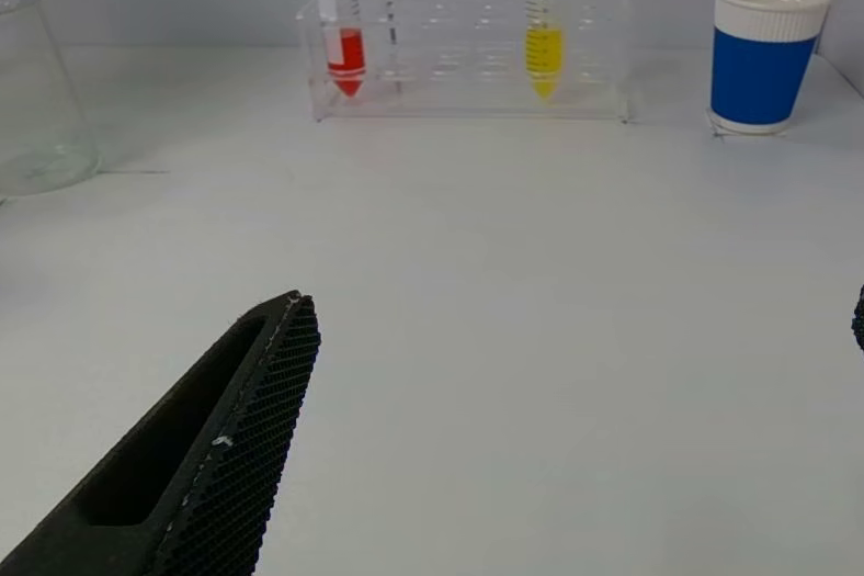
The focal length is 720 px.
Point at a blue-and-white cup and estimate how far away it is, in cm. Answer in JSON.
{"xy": [772, 8], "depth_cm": 45.5}
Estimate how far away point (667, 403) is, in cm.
30.4
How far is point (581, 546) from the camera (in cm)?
24.7
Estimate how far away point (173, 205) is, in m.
0.435
